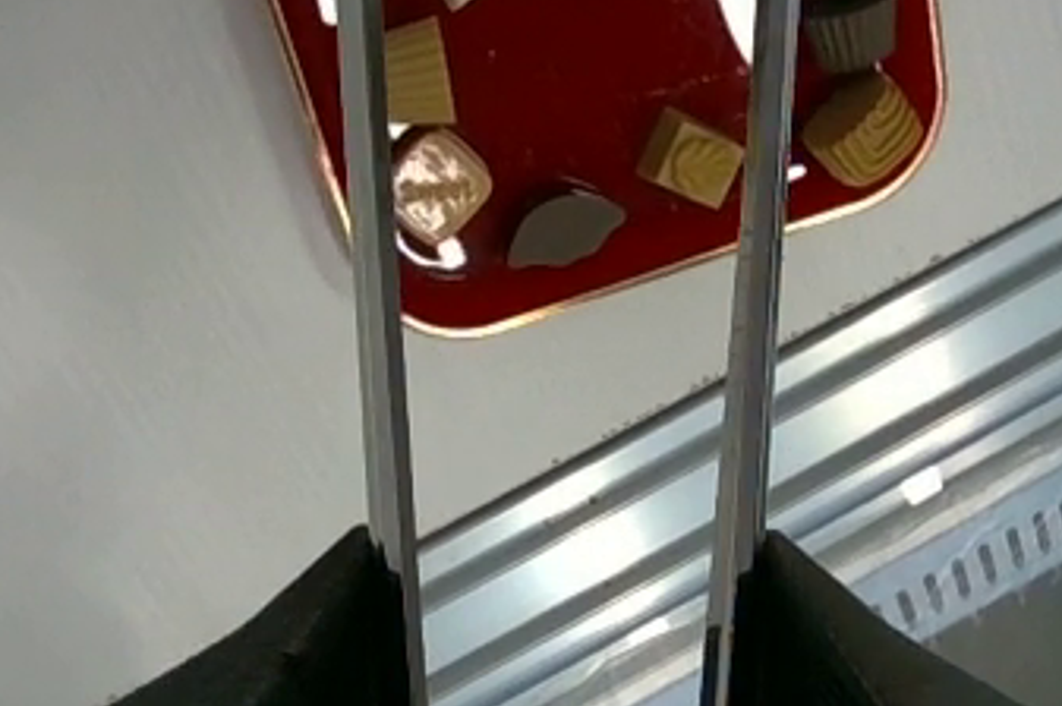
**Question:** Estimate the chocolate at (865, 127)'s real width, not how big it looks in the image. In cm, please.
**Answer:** ~2.8 centimeters.

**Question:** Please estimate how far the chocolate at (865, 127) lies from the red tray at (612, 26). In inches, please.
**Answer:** ~2.8 inches.

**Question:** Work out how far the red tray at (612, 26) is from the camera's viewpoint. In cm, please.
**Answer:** ~32.3 centimeters.

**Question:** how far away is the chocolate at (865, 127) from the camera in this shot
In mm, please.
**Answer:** ~326 millimeters.

